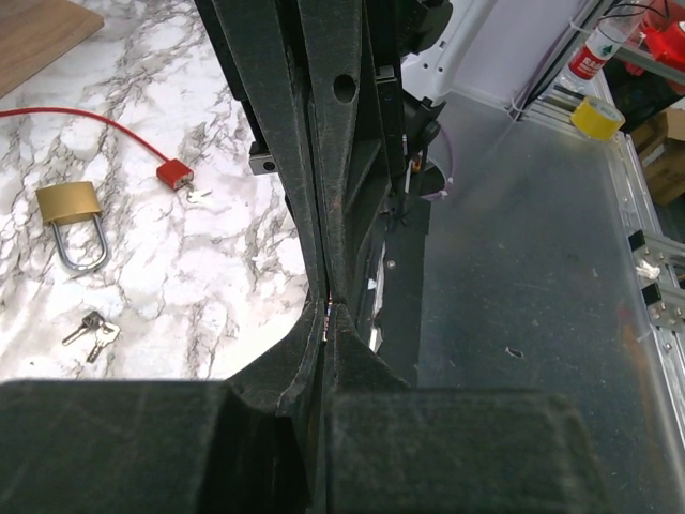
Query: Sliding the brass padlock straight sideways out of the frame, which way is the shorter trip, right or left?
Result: left
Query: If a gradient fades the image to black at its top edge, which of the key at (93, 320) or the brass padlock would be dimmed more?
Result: the brass padlock
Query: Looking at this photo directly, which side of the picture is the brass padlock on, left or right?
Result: left
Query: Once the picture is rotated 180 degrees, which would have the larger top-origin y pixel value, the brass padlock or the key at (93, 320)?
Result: the brass padlock
